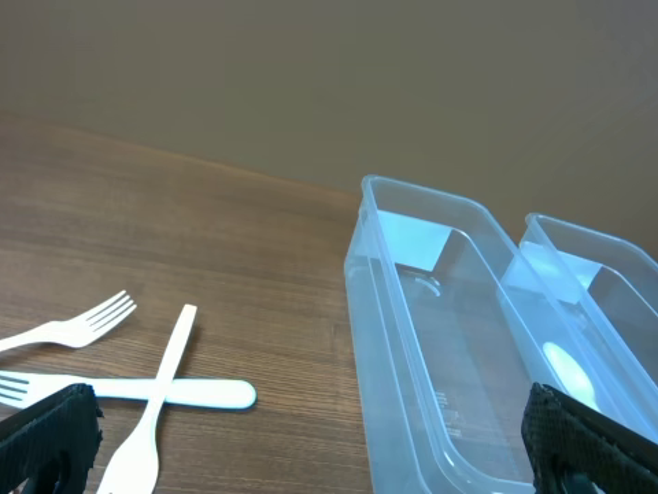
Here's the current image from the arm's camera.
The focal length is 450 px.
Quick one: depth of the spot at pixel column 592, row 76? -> Approx. 55 cm
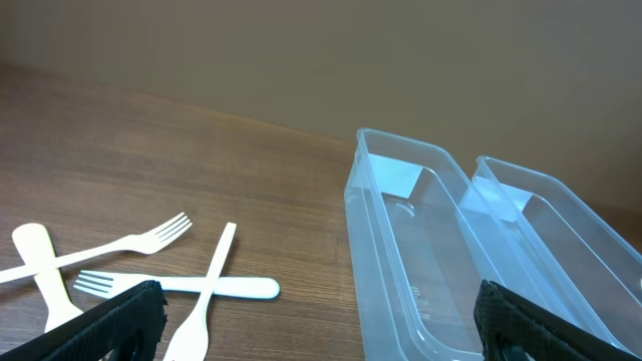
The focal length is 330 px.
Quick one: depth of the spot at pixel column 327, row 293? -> Approx. 31 cm
